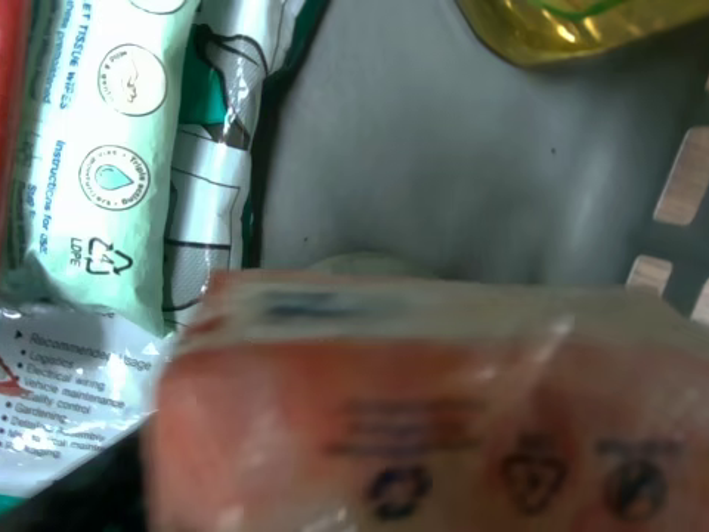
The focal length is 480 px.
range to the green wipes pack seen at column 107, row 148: 0.097 metres.
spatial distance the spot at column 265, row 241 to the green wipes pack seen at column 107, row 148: 0.049 metres.
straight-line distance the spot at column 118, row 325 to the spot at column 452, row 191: 0.096 metres.
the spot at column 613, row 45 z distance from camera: 0.128 metres.
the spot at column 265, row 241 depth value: 0.137 metres.
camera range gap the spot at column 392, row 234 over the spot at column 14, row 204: 0.043 metres.
